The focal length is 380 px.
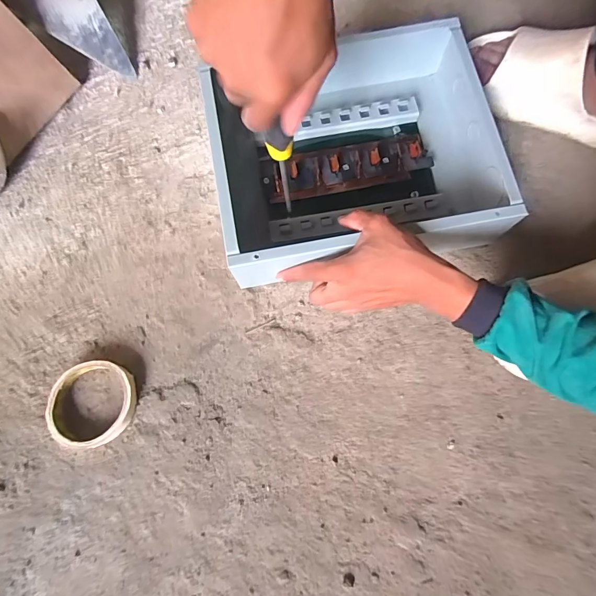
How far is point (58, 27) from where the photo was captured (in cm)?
46.6

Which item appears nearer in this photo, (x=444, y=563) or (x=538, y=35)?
(x=444, y=563)

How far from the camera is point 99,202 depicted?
0.474 metres

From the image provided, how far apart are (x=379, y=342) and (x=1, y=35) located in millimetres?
540

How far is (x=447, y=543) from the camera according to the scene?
0.379 meters

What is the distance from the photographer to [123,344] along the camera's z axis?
433mm

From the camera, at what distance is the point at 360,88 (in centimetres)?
50.6

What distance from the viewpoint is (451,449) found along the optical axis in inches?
15.84

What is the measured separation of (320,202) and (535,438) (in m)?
0.352

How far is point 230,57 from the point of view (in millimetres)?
220

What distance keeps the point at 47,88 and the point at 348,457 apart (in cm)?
57.2

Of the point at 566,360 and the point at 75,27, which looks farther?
the point at 75,27

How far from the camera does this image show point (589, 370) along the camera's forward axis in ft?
0.962

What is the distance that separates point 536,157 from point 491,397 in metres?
0.311

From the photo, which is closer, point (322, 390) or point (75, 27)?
point (322, 390)

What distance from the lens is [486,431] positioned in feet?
1.336

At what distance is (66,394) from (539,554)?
0.514m

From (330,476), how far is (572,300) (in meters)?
0.299

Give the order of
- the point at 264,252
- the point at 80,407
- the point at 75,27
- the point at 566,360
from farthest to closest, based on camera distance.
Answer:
the point at 75,27, the point at 80,407, the point at 264,252, the point at 566,360

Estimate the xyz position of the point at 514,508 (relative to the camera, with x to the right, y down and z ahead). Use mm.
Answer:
(221, 215, 388)

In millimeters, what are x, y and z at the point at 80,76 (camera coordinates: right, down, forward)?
(-286, -291, 500)

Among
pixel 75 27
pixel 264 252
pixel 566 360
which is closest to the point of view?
pixel 566 360

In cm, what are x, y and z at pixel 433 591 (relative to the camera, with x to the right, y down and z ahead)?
(13.1, 28.5, 36.9)
